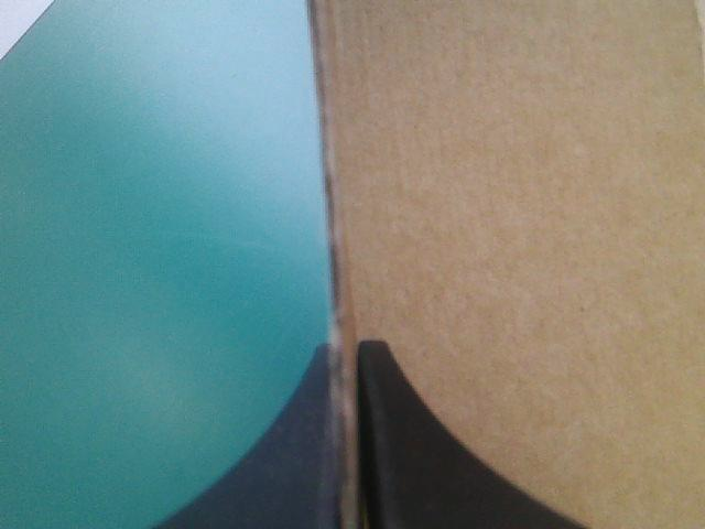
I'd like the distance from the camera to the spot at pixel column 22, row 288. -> 384 mm
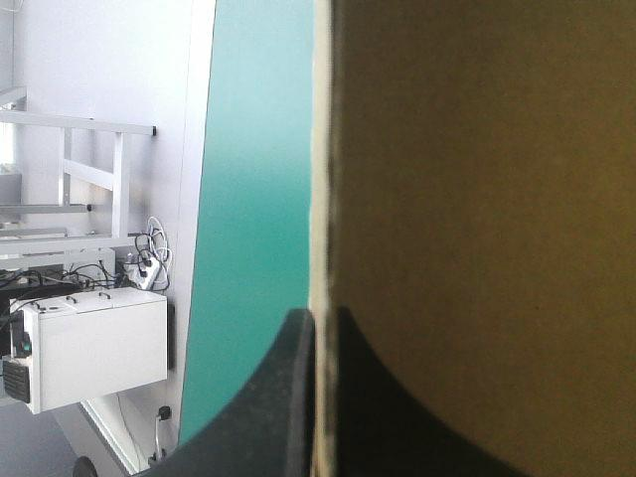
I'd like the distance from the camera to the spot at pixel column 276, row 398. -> 78 mm
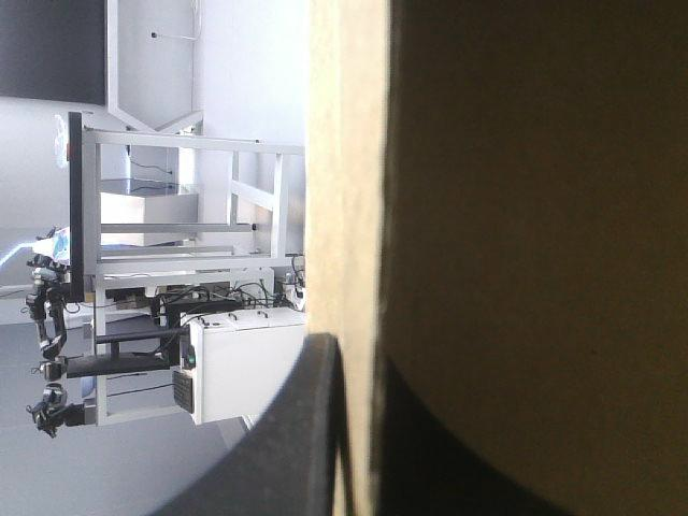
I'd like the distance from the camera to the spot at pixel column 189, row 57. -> 3640 mm
